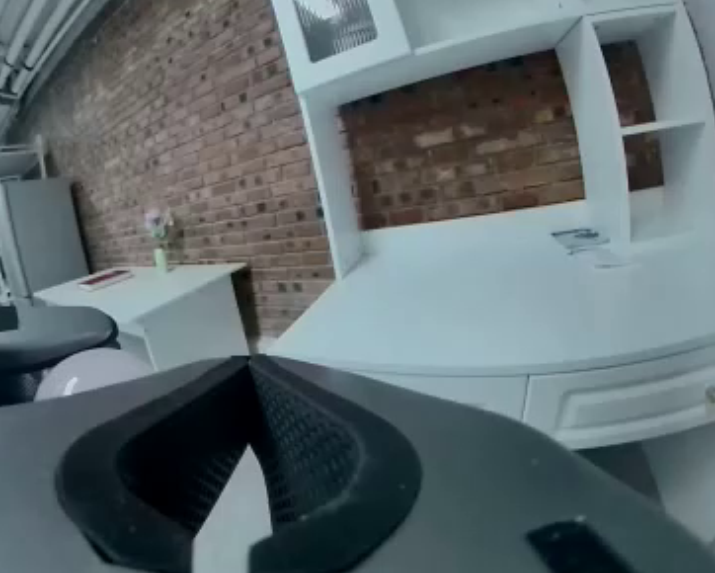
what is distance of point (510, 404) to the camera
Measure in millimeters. About 444 millimeters.
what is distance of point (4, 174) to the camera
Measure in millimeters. About 1464 millimeters.
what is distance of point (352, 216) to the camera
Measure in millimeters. About 950 millimeters.
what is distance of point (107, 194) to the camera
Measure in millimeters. About 1406 millimeters.
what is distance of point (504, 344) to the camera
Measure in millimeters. About 470 millimeters.
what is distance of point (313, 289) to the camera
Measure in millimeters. About 1228 millimeters.
